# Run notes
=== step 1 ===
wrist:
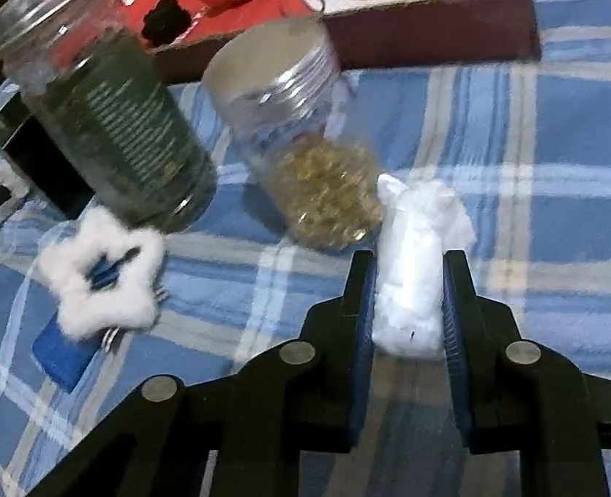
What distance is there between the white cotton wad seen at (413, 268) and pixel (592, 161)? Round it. It's about 9 cm.
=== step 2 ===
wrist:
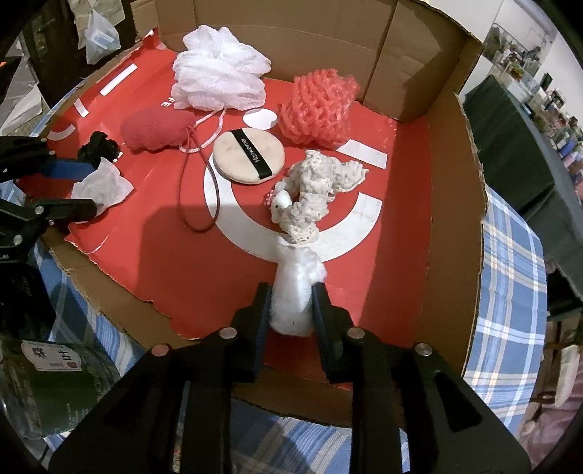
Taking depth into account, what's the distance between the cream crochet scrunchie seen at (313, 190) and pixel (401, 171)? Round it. Around 10 cm.
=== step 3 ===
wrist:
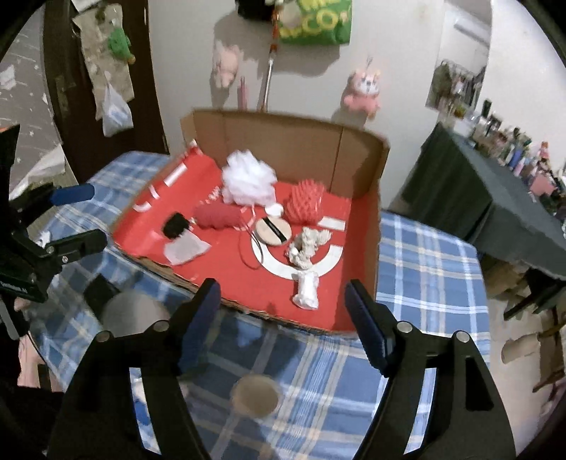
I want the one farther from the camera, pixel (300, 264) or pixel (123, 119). I think pixel (123, 119).
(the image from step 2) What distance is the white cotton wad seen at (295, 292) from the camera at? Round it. I'd say 11 cm.
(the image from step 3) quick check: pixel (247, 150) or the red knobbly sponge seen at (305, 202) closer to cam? Looks like the red knobbly sponge seen at (305, 202).
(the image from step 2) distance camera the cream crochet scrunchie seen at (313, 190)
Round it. Approximately 12 cm.
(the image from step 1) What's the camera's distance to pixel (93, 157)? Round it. Approximately 17 cm.
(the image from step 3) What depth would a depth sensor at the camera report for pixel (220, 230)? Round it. Its depth is about 33 cm.
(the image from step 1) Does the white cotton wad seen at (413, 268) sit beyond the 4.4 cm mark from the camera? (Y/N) Y
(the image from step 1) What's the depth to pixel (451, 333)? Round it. Looks like 10 cm.
